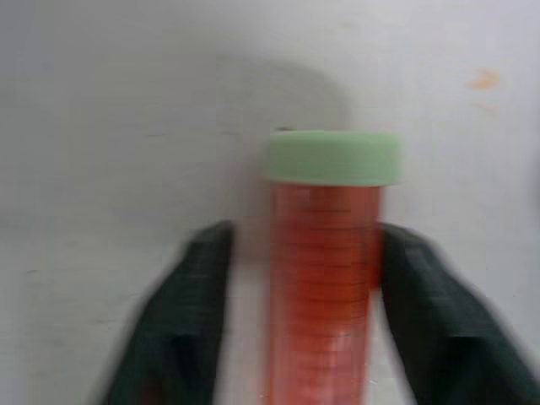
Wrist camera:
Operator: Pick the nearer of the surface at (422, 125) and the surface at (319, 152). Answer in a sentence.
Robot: Pretty sure it's the surface at (319, 152).
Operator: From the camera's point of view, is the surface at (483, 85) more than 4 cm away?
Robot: yes
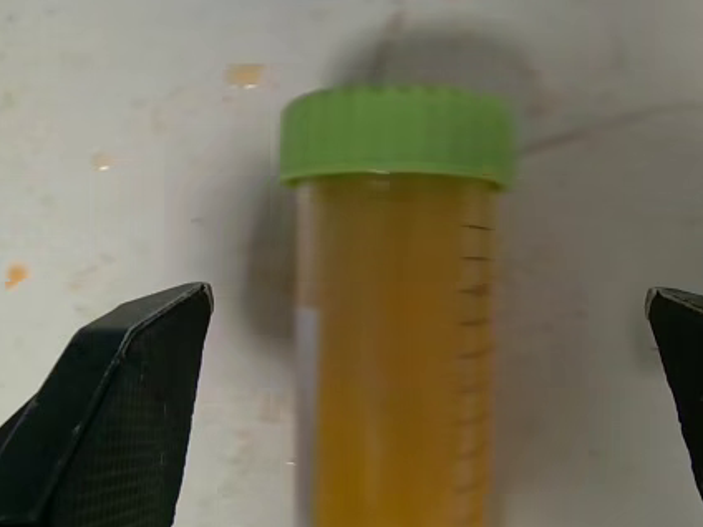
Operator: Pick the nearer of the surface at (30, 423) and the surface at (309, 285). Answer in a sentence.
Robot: Pretty sure it's the surface at (30, 423).
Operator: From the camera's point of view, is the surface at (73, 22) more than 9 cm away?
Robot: yes
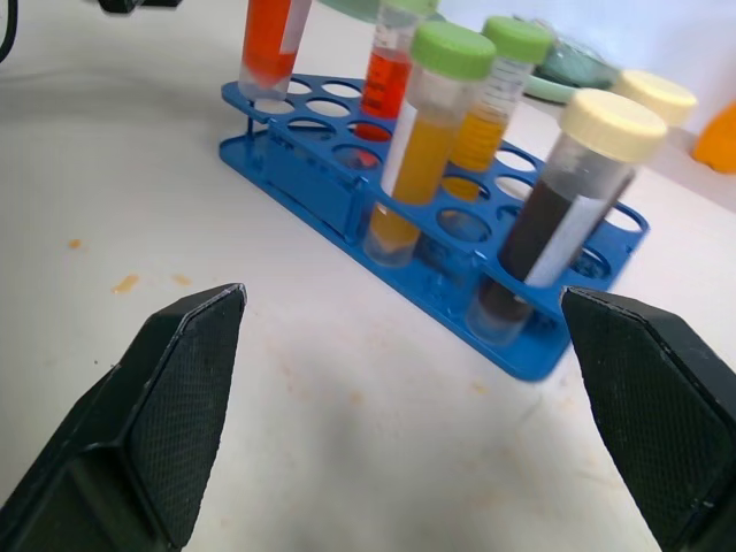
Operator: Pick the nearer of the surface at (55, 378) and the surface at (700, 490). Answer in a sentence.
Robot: Pretty sure it's the surface at (700, 490).
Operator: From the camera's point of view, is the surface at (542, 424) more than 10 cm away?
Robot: yes
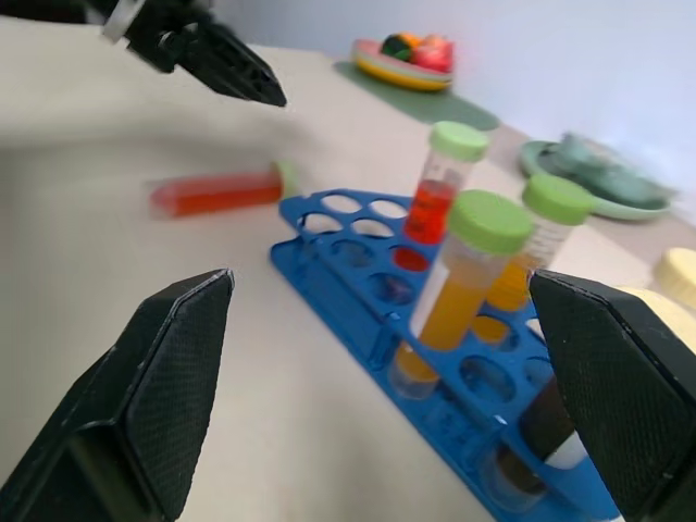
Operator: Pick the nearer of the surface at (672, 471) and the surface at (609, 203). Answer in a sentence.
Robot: Pretty sure it's the surface at (672, 471).
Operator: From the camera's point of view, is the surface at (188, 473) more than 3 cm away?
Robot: yes
